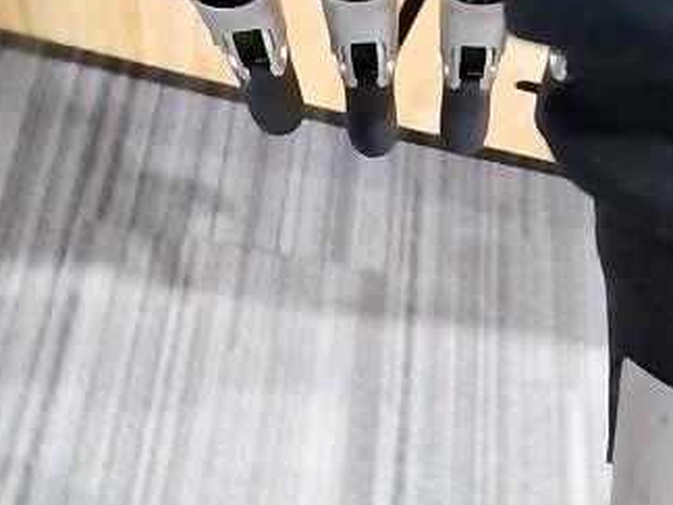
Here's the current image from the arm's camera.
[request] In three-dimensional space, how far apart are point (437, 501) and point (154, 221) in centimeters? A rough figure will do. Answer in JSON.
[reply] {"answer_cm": 39}
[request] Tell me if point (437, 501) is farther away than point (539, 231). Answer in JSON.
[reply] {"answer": false}
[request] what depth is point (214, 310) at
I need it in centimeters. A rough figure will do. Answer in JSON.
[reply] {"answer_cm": 63}
